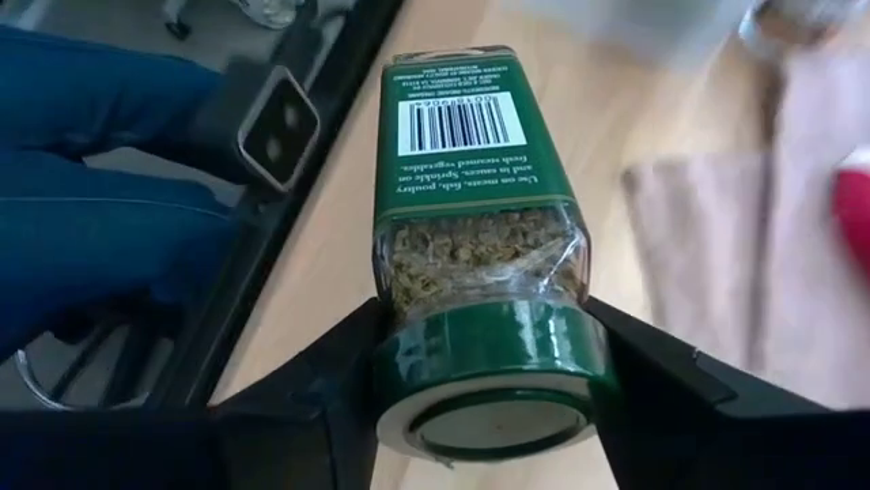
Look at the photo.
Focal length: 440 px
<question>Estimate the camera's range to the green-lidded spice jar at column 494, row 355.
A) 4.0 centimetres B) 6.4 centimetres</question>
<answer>B</answer>
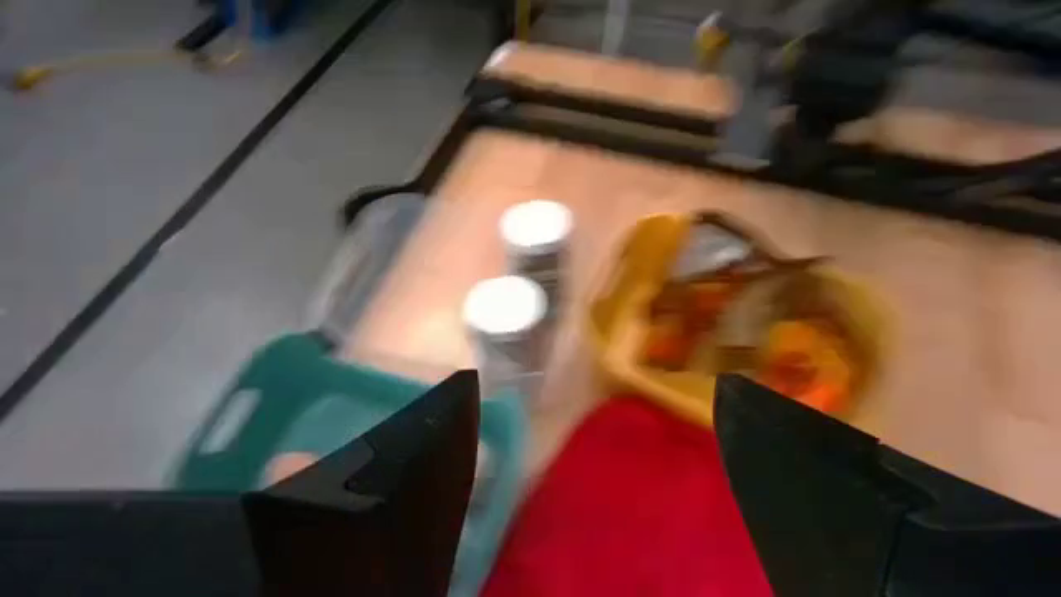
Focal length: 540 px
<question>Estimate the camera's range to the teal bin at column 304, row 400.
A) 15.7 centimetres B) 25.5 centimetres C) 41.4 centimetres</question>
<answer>C</answer>
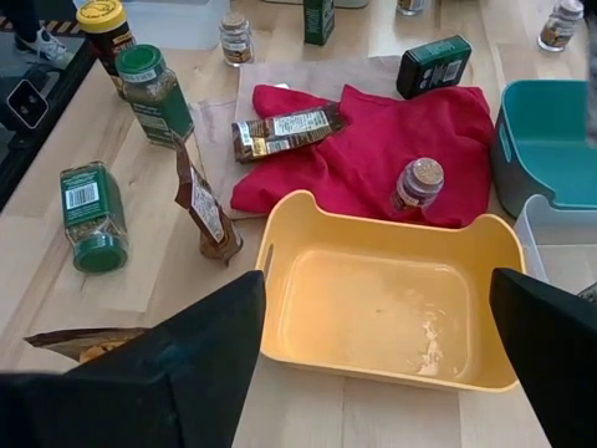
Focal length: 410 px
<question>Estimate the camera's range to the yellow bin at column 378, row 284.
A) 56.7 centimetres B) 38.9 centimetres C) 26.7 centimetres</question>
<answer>B</answer>
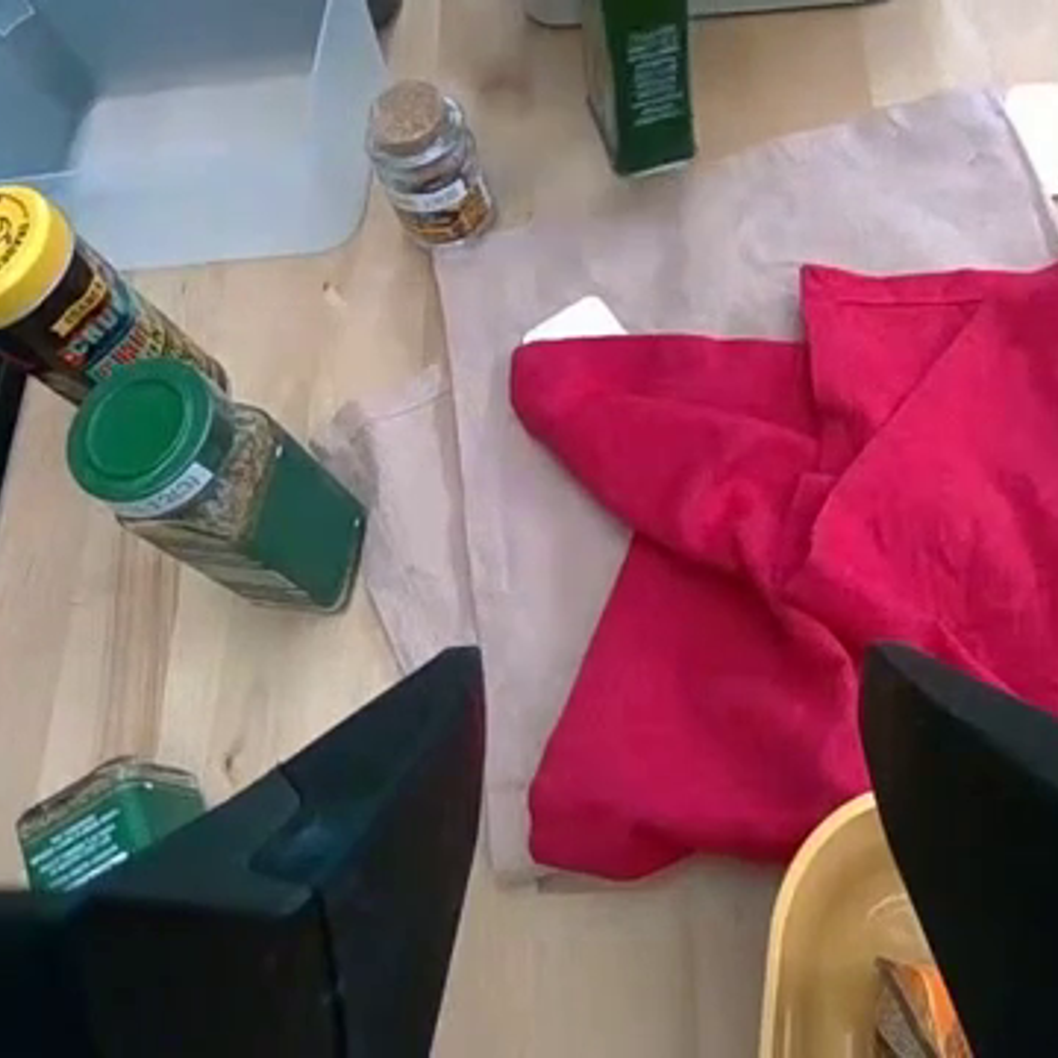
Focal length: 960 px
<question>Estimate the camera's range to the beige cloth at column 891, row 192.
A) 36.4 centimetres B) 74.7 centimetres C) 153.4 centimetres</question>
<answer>A</answer>
